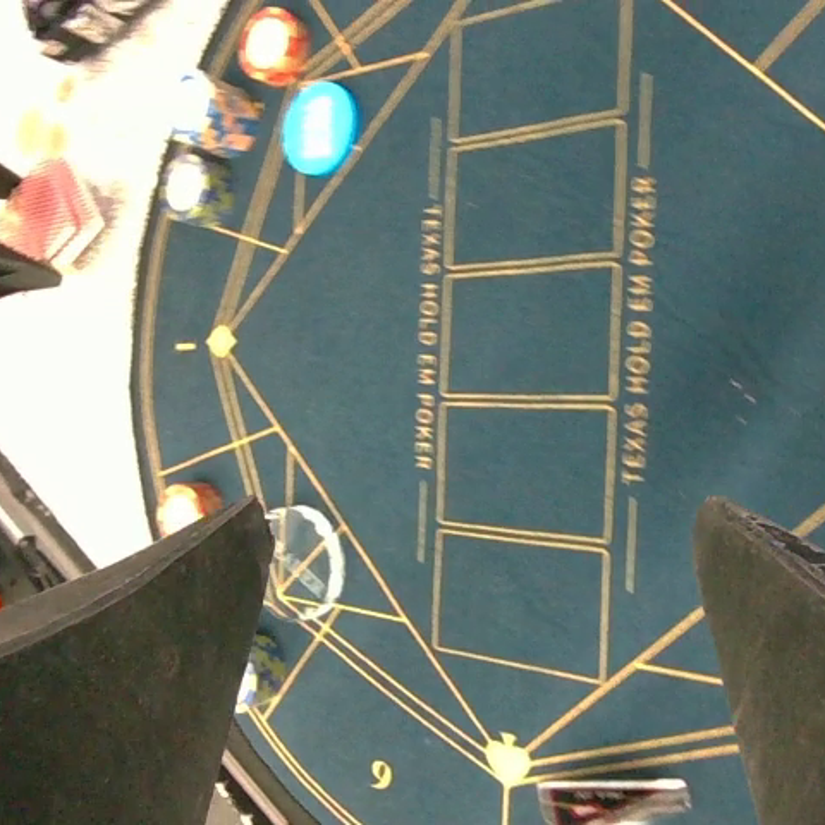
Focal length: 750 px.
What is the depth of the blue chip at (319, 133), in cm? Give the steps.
True size ≈ 5.0 cm
Edges: (319, 83), (319, 176)
Size in the image = 176 - 83 = 93 px
Distance = focal length × true size / size in the image = 750 × 5.0 / 93 = 40.3 cm
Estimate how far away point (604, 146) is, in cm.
32.9
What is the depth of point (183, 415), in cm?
46.8
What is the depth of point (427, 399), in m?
0.38
